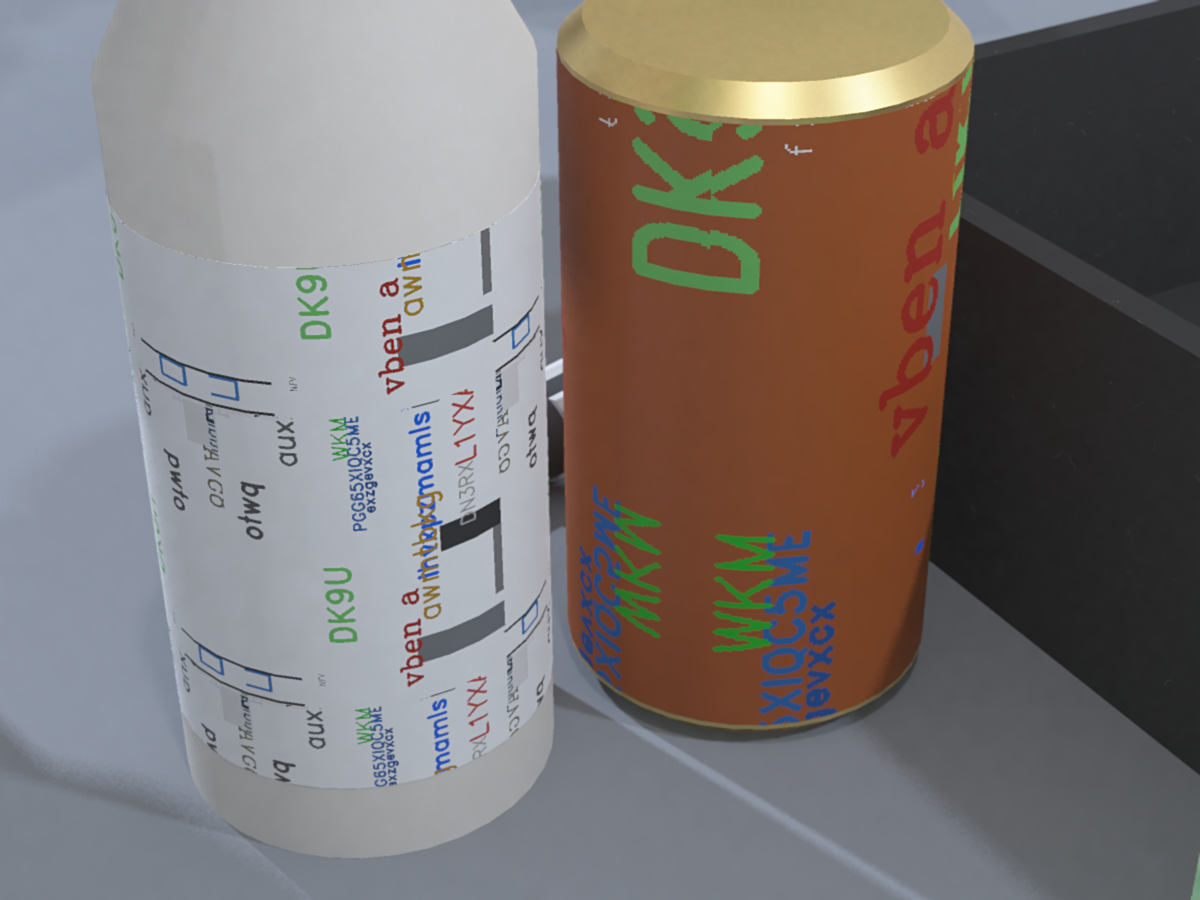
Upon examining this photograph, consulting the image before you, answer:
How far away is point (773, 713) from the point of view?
368 millimetres

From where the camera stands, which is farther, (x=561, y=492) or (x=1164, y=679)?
(x=561, y=492)

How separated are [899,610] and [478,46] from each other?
0.437 ft

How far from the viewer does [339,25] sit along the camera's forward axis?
0.282 m

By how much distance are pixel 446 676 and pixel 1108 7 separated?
43.4 centimetres

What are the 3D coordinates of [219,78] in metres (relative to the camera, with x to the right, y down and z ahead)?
(-0.051, -0.049, 0.283)

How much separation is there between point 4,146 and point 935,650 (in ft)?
1.079

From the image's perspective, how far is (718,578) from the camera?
1.160 ft

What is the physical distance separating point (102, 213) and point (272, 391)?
27.5 centimetres

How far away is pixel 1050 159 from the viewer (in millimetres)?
469

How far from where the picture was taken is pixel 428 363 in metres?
0.305

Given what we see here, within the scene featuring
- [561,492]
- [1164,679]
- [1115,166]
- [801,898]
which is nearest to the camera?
[801,898]

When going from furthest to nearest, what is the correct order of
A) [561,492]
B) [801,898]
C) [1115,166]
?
[1115,166], [561,492], [801,898]

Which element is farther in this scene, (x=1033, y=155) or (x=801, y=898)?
(x=1033, y=155)

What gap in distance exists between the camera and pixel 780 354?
0.330 metres

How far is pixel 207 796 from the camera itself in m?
0.359

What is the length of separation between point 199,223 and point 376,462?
0.143 ft

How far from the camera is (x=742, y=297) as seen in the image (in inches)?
12.80

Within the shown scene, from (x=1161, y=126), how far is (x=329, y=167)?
10.22 inches

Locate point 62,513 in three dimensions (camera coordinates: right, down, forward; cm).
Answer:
(-11.1, 1.3, 43.7)

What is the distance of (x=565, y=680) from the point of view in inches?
15.29

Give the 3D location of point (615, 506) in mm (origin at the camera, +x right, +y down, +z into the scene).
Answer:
(3, 10, 357)

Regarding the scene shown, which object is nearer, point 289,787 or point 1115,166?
point 289,787
